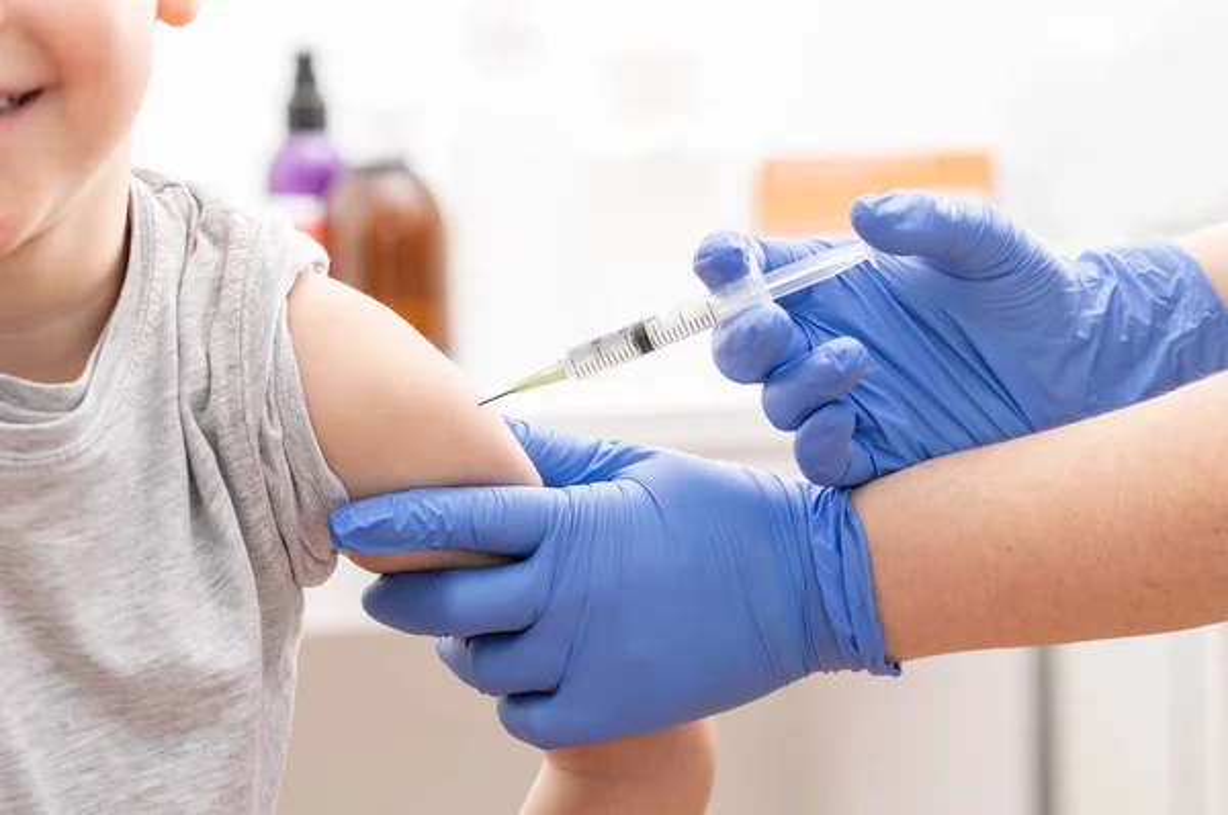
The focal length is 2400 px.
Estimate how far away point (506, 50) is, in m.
1.292
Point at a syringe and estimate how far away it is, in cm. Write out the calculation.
Pixel: (690, 316)
Edges: (481, 402), (866, 246)
Apparent span = √((866 − 481)² + (402 − 246)²) = 415 px
Physical span ≈ 15.2 cm
Distance = focal length × physical span ÷ apparent span = 2400 × 15.2 ÷ 415 = 87.9 cm
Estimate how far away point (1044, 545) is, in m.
0.844
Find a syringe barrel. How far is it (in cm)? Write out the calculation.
Pixel: (641, 338)
Edges: (565, 367), (715, 310)
Apparent span = √((715 − 565)² + (367 − 310)²) = 160 px
Physical span ≈ 5.9 cm
Distance = focal length × physical span ÷ apparent span = 2400 × 5.9 ÷ 160 = 88.5 cm
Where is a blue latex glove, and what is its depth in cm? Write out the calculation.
Pixel: (629, 586)
Edges: (338, 545), (870, 598)
Apparent span = √((870 − 338)² + (598 − 545)²) = 535 px
Physical span ≈ 19.1 cm
Distance = focal length × physical span ÷ apparent span = 2400 × 19.1 ÷ 535 = 85.7 cm
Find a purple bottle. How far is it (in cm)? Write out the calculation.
Pixel: (305, 156)
Edges: (305, 232), (308, 52)
Apparent span = √((308 − 305)² + (232 − 52)²) = 180 px
Physical span ≈ 9.3 cm
Distance = focal length × physical span ÷ apparent span = 2400 × 9.3 ÷ 180 = 124.0 cm
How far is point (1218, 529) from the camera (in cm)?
81.3
